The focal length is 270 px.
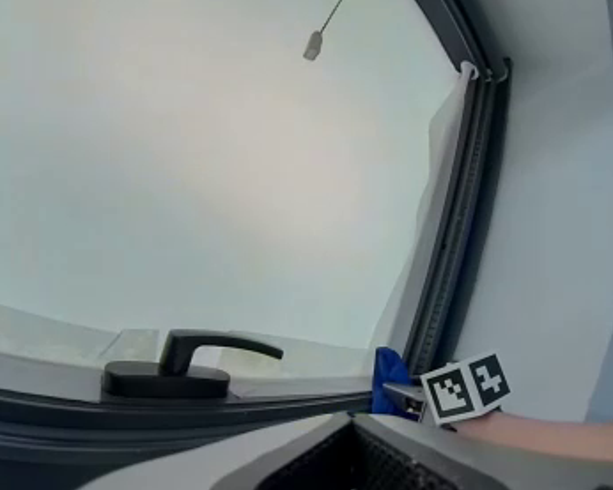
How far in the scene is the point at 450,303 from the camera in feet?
1.463

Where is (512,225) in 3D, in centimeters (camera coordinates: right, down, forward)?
(39.1, -4.8, 42.4)

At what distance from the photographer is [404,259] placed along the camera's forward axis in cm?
45.8

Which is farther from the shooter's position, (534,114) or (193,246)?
(534,114)

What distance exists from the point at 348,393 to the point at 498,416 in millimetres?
209

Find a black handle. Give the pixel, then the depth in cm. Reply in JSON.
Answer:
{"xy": [183, 363], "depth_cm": 22.7}

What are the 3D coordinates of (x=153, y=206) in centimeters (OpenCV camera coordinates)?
(-14.0, -3.8, 23.6)

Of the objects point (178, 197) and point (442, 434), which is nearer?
point (442, 434)

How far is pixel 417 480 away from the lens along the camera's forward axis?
0.056 metres

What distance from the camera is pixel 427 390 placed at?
0.271 meters

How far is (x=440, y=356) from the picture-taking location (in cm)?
43.0

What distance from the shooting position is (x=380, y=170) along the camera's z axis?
0.409 m

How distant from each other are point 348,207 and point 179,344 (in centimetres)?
26.9

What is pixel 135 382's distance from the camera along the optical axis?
0.194m

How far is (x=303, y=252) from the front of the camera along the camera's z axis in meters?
0.339

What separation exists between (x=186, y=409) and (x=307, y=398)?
6.00 inches

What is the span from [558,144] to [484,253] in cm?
28.9

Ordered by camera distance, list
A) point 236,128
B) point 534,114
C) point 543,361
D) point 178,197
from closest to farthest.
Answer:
point 178,197 → point 236,128 → point 543,361 → point 534,114
